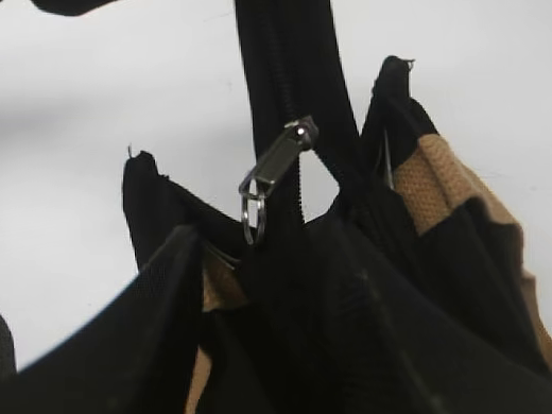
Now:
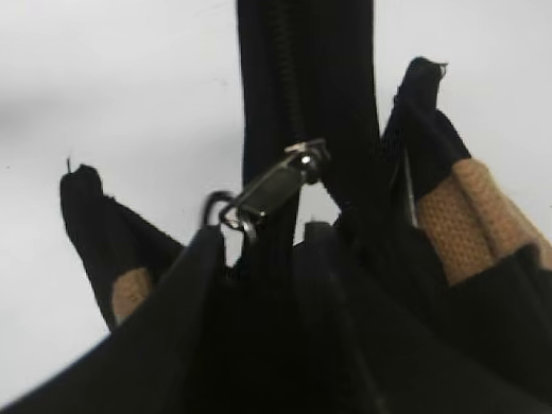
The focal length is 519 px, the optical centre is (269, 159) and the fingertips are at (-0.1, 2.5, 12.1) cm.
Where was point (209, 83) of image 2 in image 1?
[218, 84]
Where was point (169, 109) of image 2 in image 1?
[185, 108]
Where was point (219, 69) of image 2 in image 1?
[225, 72]
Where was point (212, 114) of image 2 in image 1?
[222, 111]
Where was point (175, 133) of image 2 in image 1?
[192, 129]
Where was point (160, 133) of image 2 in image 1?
[179, 129]
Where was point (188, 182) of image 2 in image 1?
[205, 172]
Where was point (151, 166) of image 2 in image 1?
[172, 158]
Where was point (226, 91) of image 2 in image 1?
[231, 90]
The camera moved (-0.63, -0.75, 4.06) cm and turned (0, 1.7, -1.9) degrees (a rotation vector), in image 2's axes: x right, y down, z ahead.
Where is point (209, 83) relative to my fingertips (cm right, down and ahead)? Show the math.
Match in image 1: (218, 84)
Lens distortion: small
Without the rotation = (218, 84) rotated by (0, -1.7, 1.9) degrees = (205, 82)
Parallax in x = 205 - 209 = -4 px, too small to triangulate
Depth: about 36.3 cm
Right of the camera = (x - centre x) * depth / focal length = (209 - 269) * 36.3 / 519 = -4.2 cm
Down from the camera = (y - centre y) * depth / focal length = (83 - 159) * 36.3 / 519 = -5.3 cm
From the fingertips = (right, down, depth) - fingertips = (-4.2, -5.3, 36.3) - (-0.1, 2.5, 12.1) = (-4.1, -7.8, 24.2) cm
Between the fingers? no
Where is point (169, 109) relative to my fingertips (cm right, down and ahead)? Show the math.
Match in image 1: (185, 108)
Lens distortion: small
Without the rotation = (185, 108) rotated by (0, -1.7, 1.9) degrees = (171, 105)
Parallax in y = 105 - 109 = -4 px, too small to triangulate
Depth: about 36.1 cm
Right of the camera = (x - centre x) * depth / focal length = (169 - 269) * 36.1 / 519 = -7.0 cm
Down from the camera = (y - centre y) * depth / focal length = (109 - 159) * 36.1 / 519 = -3.5 cm
From the fingertips = (right, down, depth) - fingertips = (-7.0, -3.5, 36.1) - (-0.1, 2.5, 12.1) = (-6.9, -6.0, 24.0) cm
Between the fingers? no
